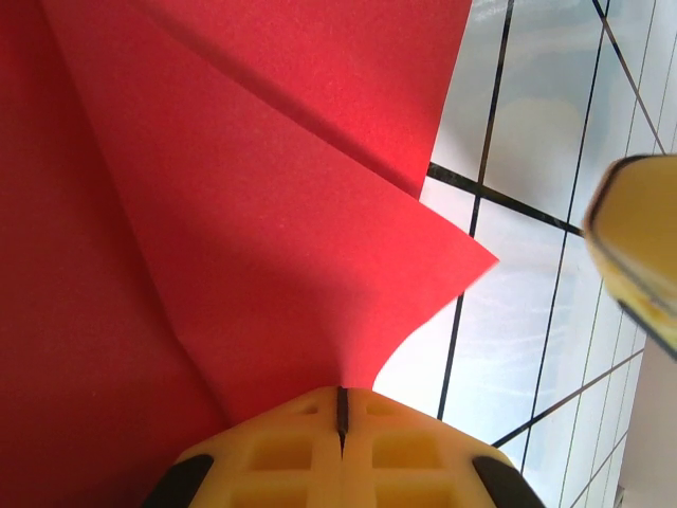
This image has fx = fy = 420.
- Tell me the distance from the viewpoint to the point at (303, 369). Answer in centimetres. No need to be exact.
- approx. 9 cm
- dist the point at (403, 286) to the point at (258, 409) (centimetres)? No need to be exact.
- approx. 5 cm
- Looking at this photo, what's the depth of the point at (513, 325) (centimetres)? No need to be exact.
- approx. 17 cm
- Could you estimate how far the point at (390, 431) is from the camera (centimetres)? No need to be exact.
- approx. 7 cm
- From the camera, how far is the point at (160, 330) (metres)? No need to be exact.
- approx. 0.07 m
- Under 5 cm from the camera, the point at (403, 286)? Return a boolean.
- false
